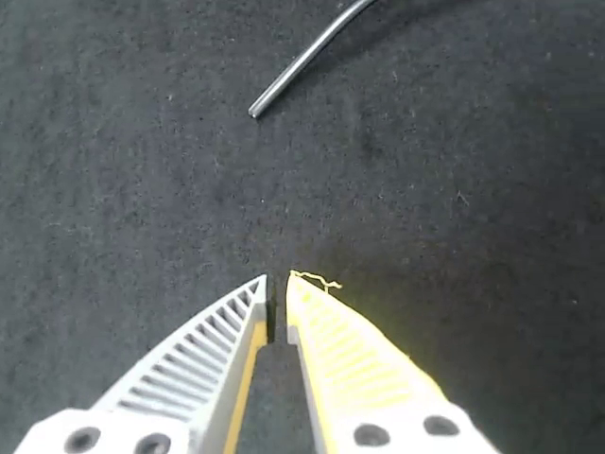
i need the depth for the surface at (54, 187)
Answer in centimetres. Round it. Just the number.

17

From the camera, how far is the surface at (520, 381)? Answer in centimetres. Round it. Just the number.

13

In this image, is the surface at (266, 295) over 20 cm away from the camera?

No.

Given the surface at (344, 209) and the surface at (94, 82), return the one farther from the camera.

surface at (94, 82)

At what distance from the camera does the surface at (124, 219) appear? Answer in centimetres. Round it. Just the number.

16

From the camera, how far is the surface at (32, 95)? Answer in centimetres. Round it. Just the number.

18

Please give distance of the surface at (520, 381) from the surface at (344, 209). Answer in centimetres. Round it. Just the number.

7

